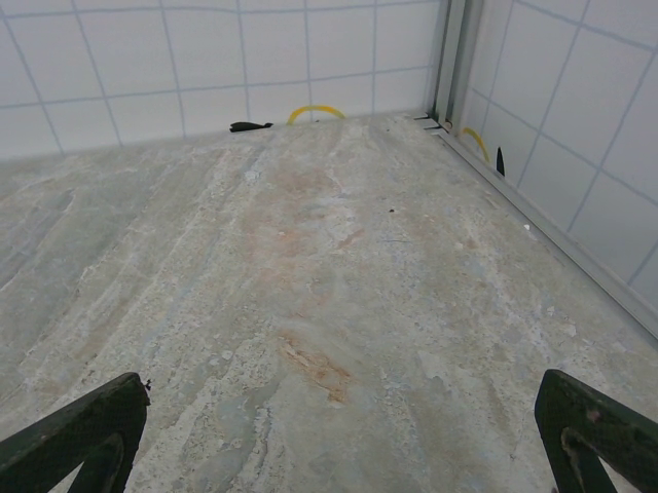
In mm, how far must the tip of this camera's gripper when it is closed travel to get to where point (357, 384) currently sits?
116

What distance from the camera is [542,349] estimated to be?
21.9 centimetres

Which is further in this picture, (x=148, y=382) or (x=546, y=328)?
(x=546, y=328)

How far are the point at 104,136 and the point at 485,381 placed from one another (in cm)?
44.9

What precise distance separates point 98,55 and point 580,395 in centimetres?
47.3

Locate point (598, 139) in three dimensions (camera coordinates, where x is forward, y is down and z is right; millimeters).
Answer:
(320, -87, 214)

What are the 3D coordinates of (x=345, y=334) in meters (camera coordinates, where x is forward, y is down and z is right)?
(0.228, 0.049, 0.007)

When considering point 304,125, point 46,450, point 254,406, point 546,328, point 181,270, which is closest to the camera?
point 46,450

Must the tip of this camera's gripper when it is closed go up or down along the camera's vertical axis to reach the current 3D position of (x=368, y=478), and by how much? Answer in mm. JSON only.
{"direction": "down", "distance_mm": 64}

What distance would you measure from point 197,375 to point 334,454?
0.268 feet

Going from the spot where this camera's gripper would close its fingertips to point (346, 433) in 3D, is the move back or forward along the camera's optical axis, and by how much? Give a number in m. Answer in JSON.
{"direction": "forward", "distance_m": 0.090}

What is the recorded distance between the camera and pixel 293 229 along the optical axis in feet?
0.990

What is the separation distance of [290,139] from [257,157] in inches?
1.88

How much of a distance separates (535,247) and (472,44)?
0.919ft

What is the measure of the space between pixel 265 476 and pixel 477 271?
0.177 meters

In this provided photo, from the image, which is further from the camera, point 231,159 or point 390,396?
point 231,159

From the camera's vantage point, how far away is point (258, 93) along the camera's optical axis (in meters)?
0.457

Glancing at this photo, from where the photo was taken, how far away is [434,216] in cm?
31.3

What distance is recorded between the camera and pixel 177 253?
0.282m

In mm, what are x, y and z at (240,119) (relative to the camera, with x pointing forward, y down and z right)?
(469, -149, -108)

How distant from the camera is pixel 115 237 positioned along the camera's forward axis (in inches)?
11.65

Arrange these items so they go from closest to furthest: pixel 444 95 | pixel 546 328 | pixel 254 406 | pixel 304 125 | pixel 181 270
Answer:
pixel 254 406 → pixel 546 328 → pixel 181 270 → pixel 304 125 → pixel 444 95

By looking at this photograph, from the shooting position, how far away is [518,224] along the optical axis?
0.997ft

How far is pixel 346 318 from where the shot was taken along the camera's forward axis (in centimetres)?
23.7

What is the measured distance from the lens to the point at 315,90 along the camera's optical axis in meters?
0.471

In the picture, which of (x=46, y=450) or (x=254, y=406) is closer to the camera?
(x=46, y=450)

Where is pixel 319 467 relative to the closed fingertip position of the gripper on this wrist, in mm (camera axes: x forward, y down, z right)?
(79, 62, -8)
